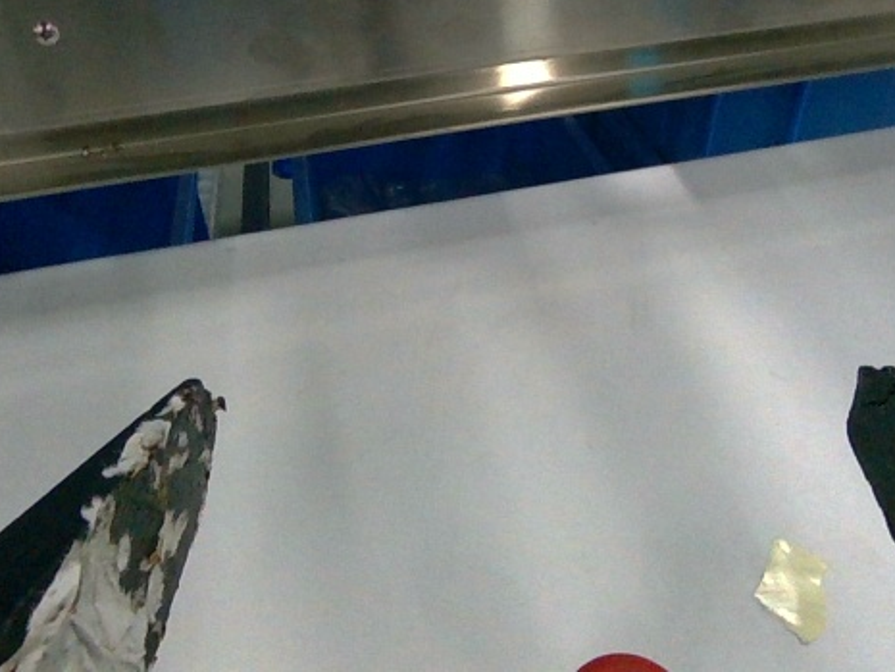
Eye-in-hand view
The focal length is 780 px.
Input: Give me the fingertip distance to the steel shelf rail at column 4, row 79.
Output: My estimate: 29.0cm.
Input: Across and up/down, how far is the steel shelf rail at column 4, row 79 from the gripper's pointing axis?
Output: Shift 19.2cm to the left and 3.3cm down.
